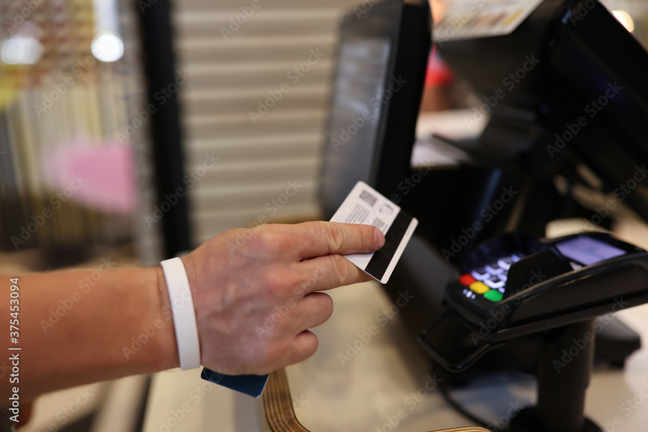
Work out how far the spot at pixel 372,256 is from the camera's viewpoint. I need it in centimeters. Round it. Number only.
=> 31
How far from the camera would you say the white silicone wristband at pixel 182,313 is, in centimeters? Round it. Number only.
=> 28
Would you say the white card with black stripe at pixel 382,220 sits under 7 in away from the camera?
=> No
